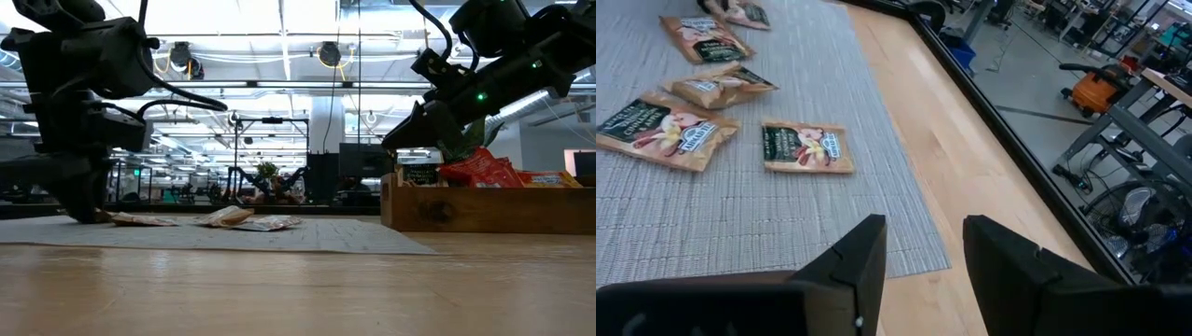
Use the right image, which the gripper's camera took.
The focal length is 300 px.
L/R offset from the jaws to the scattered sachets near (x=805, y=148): Left: 3.6 inches.
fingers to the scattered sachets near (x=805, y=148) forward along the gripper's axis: 6.3 inches.
